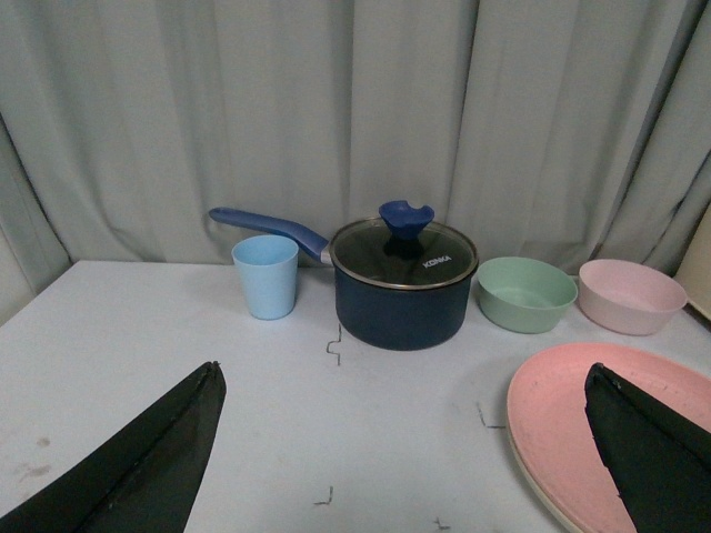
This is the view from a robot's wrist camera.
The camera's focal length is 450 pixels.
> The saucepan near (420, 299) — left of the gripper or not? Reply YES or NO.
NO.
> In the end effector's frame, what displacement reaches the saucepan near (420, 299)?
Right by 5.9 cm, then down by 18.1 cm, then forward by 30.3 cm.
